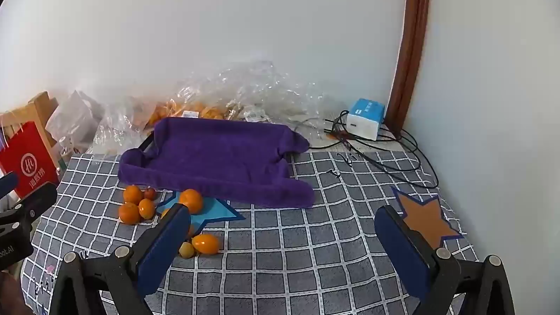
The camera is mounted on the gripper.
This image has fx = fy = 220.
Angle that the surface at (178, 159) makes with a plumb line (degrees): 89
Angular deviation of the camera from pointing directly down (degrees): 51
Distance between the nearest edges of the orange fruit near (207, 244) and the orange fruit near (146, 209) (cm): 9.9
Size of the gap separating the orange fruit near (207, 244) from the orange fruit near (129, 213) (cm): 11.6
